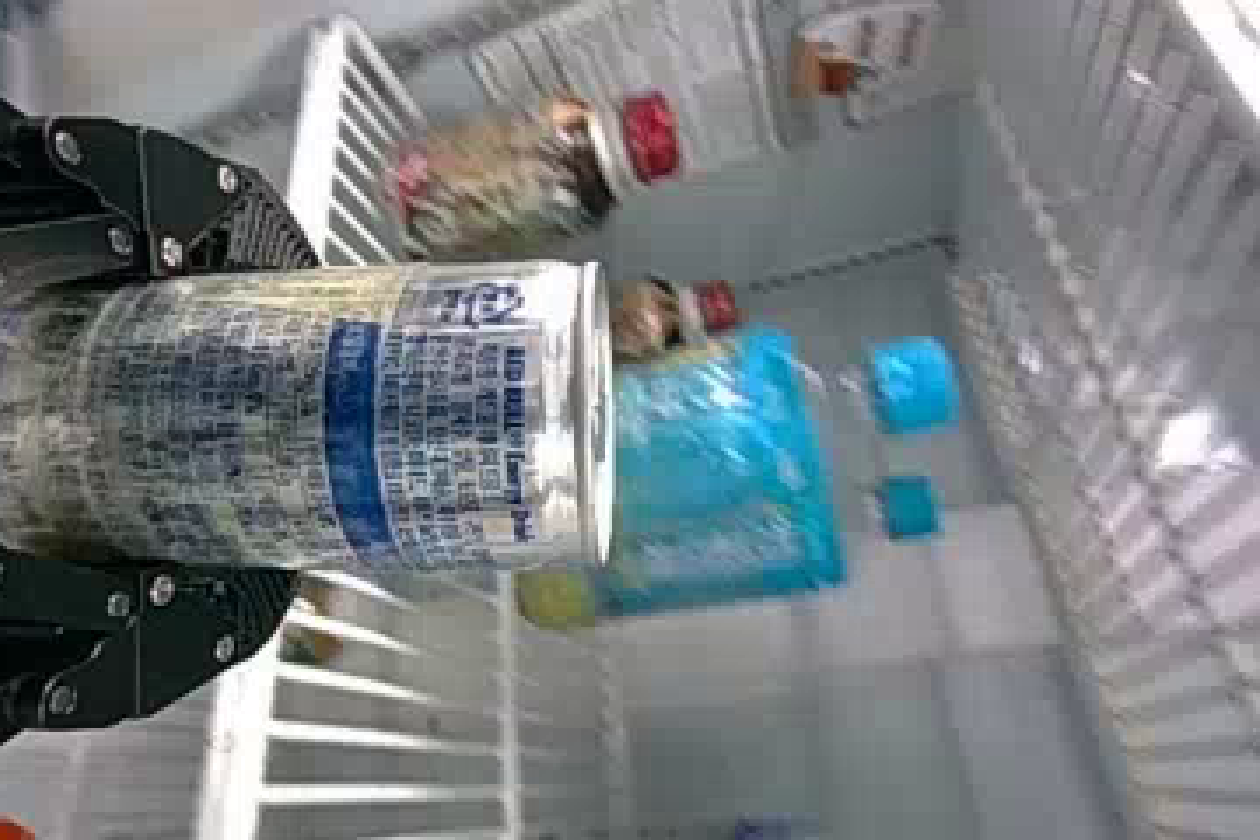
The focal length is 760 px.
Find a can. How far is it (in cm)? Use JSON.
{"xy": [337, 414], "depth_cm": 11.5}
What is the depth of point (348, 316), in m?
0.123
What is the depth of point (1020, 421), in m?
0.457
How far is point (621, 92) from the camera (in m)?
0.409
